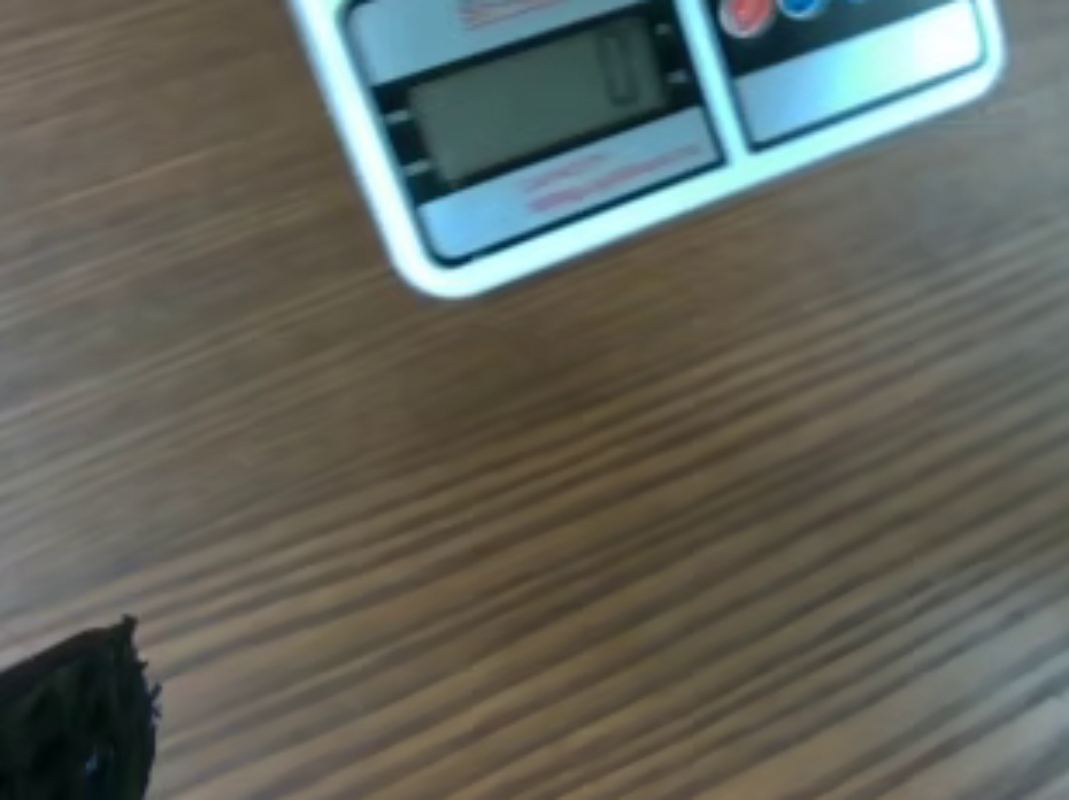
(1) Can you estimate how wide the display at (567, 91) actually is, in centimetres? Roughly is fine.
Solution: 2 cm
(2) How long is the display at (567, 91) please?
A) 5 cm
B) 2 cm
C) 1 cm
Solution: A) 5 cm
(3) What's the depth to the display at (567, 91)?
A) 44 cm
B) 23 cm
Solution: B) 23 cm
